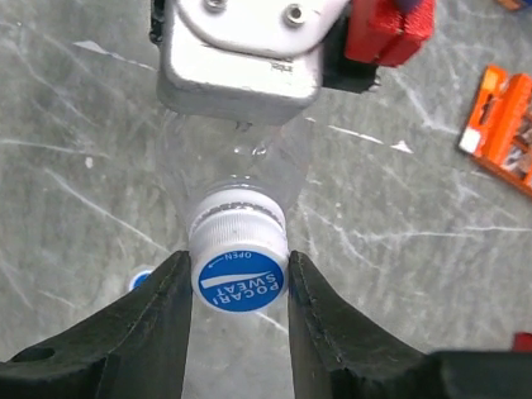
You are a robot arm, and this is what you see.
the cap at (240,250) width (millimetres) ... 27
depth to the bottle at (234,176) (millimetres) ... 162
the cap at (240,250) range from camera (millimetres) ... 136
direct distance the cap at (240,250)–the bottle at (234,176) (millimetres) ... 34
